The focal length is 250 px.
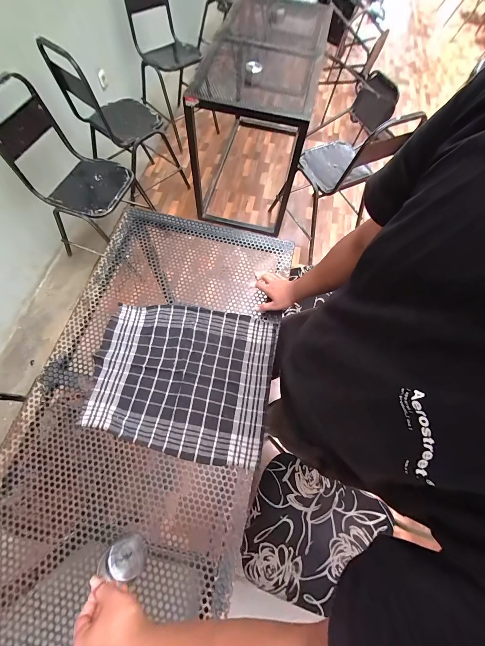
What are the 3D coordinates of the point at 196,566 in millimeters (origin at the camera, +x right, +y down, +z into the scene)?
(-98, 510, 527)

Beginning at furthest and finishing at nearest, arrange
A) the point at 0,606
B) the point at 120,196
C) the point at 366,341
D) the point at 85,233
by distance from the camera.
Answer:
the point at 85,233, the point at 120,196, the point at 0,606, the point at 366,341

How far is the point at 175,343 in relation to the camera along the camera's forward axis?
70.8 centimetres

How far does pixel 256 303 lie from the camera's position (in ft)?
2.54

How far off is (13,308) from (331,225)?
2154 mm

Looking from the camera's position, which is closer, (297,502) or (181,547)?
(181,547)

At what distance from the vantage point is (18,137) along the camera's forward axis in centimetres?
105.8

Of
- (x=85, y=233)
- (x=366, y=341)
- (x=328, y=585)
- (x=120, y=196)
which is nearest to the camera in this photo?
(x=366, y=341)

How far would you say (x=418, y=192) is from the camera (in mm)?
254

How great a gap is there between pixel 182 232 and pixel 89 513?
0.80 m

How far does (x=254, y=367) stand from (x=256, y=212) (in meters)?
1.46

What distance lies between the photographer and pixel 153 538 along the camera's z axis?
0.53 m

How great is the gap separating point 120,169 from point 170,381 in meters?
1.20

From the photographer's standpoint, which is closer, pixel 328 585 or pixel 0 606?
pixel 0 606

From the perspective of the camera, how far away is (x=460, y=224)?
0.657ft

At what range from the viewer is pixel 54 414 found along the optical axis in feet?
2.04

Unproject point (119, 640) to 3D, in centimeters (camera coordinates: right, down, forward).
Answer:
(-14.8, 38.3, 30.2)

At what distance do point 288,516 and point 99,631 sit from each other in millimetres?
615

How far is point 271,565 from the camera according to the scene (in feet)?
2.45

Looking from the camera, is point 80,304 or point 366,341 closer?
point 366,341

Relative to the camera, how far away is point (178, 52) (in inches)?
70.85

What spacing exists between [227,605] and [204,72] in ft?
6.84

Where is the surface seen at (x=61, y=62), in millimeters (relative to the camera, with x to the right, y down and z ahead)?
(-764, -1097, 1070)
